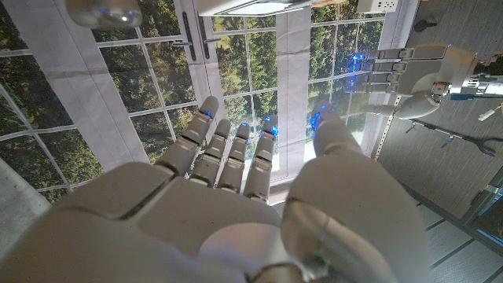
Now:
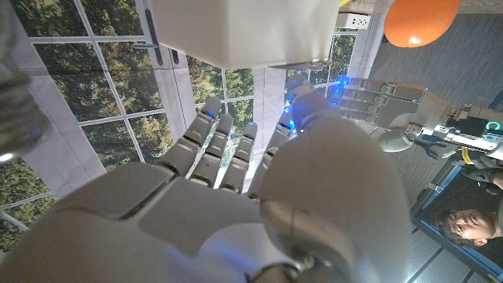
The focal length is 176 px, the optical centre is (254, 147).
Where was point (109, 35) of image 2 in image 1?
[154, 37]
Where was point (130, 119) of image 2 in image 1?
[168, 111]
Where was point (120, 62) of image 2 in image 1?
[162, 59]
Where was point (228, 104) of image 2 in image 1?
[253, 96]
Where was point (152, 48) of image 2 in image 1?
[187, 45]
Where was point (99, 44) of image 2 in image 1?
[146, 45]
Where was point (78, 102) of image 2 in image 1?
[128, 96]
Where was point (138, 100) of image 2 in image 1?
[175, 93]
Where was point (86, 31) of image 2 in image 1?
[137, 34]
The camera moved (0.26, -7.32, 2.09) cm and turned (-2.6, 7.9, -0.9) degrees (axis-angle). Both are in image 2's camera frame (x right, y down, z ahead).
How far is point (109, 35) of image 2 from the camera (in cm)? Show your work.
Match in image 1: (154, 37)
Lens distortion: small, but non-square pixels can throw off triangulation
Depth by eye: about 45.3 cm
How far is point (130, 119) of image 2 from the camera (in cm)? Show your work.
Match in image 1: (168, 111)
Lens distortion: small
With the camera's turn undone = (168, 111) rotated by (2.6, -7.9, 0.9) degrees = (135, 98)
Disparity in y = 98 - 119 = -21 px
Pixels from centre = 98 - 147 = -49 px
Depth = (focal length * move down - pixels from centre * move ahead) / disparity = (176 * (-7.32) - (-49) * 2.09) / (-21) = (-1288.32 - (-102.41)) / (-21) = -1185.91 / (-21) = 56.5 cm
